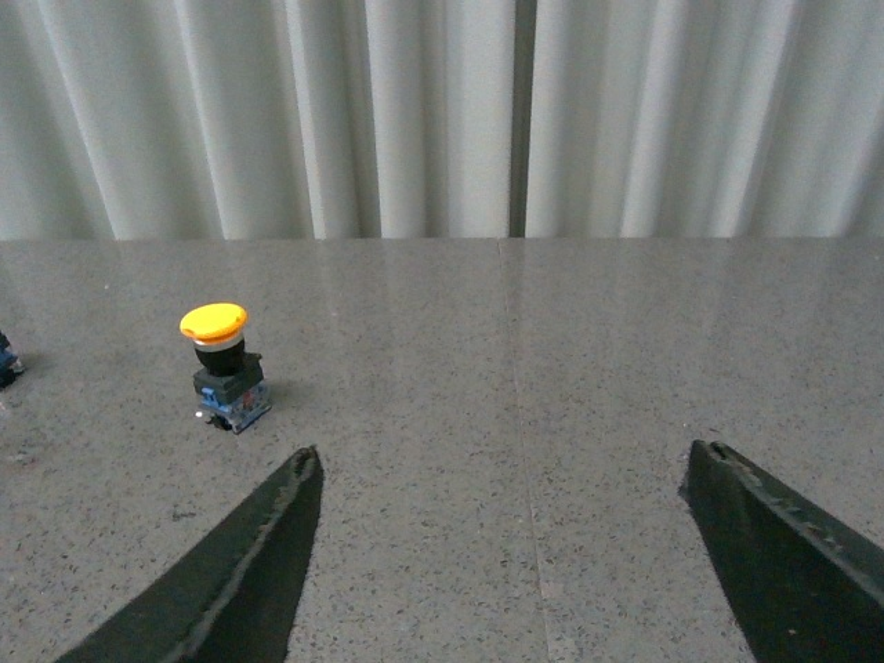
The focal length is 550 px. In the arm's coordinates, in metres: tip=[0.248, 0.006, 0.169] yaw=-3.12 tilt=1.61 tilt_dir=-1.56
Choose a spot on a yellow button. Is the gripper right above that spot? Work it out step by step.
Yellow button: at (213, 323)
Going straight down, the gripper lands: below the image
Gap right in the image ≈ -0.144 m
Gap up in the image ≈ 0.210 m
Image right, in the arm's axes = (cos(yaw), sin(yaw)) = (cos(-3.12), sin(-3.12)) = (-1.000, -0.022)
Image up, in the arm's axes = (-sin(yaw), cos(yaw)) = (0.022, -1.000)
Move = gap right × image right + gap up × image up = -0.144 × (-1.000, -0.022) + 0.210 × (0.022, -1.000) = (0.149, -0.207) m
New position = tip + move = (0.248, 0.006) + (0.149, -0.207) = (0.397, -0.201) m
Length of the move = √(0.149² + (-0.207)²) = 0.255 m
Lined up (within 0.02 m)? 0.255 ≥ 0.02, so no
